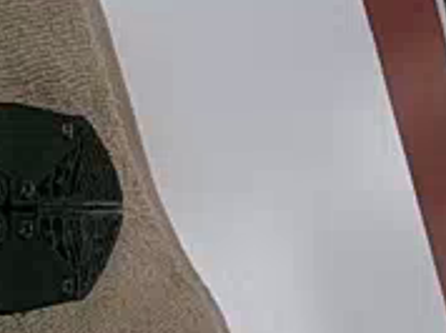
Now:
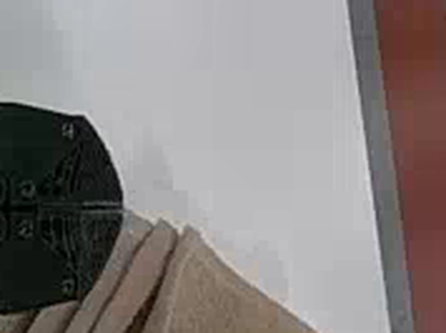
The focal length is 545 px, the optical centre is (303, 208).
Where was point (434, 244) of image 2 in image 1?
[445, 202]
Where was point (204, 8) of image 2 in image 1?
out of view
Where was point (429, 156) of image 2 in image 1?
[426, 113]
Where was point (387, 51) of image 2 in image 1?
[367, 10]
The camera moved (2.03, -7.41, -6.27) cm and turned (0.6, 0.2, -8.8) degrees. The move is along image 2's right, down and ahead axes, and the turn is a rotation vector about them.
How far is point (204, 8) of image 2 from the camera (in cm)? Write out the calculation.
Match in image 1: out of view, so can't triangulate
Estimated depth ≈ 34.5 cm
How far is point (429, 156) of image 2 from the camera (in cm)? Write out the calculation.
Match in image 1: (426, 113)
Lens distortion: small
With the camera's turn undone = (426, 113) rotated by (-0.6, -0.2, 8.8) degrees = (436, 139)
Shift in y = 139 - 156 = -17 px
Pixels from centre = 139 - 208 = -69 px
Depth = (focal length · move down - pixels from centre · move ahead) / shift = (545 · (-7.41) - (-69) · (-6.27)) / (-17) = (-4038.45 - 432.63) / (-17) = -4471.08 / (-17) = 263.0 cm
